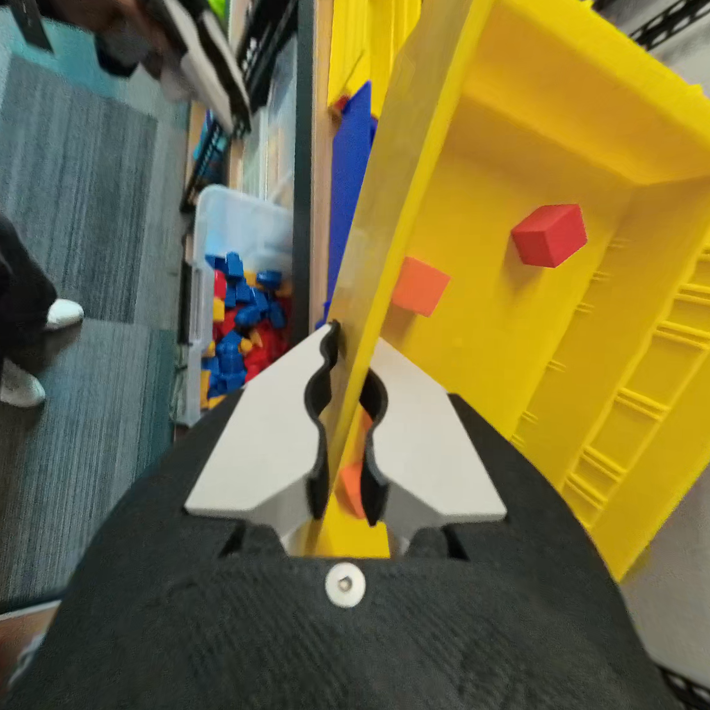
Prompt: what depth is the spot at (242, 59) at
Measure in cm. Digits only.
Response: 80.9

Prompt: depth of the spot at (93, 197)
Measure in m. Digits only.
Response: 1.255

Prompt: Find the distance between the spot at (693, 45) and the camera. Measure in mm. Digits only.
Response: 655

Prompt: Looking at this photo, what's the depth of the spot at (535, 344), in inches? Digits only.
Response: 9.5

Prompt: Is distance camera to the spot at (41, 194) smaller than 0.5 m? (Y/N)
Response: N.

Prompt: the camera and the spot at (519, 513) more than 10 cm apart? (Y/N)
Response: N.

